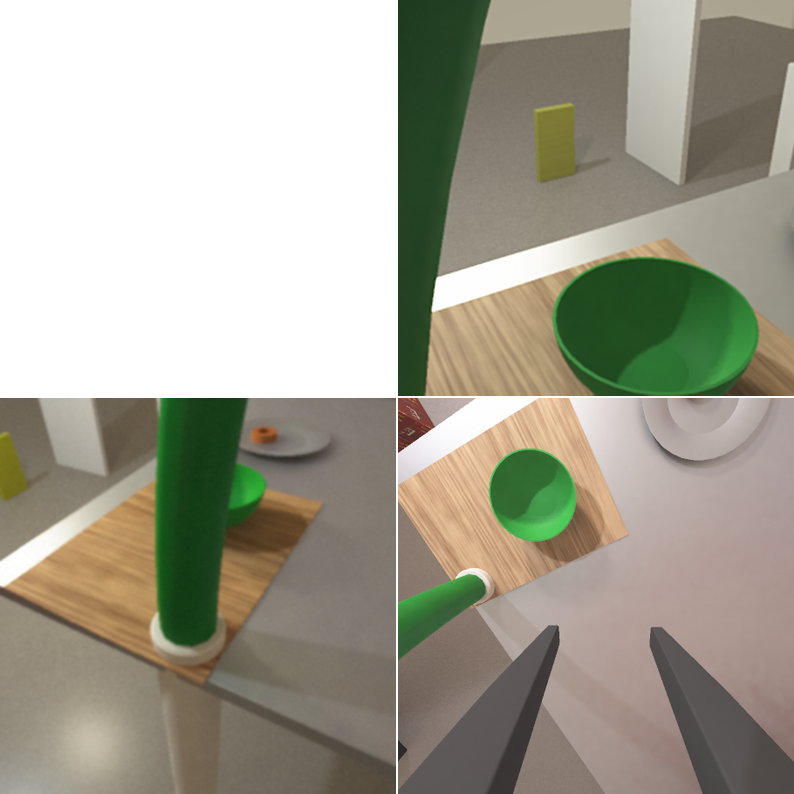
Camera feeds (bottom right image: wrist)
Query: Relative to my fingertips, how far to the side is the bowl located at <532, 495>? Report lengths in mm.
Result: Left by 156 mm.
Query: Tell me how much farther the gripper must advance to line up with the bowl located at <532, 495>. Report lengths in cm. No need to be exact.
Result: Around 34 cm.
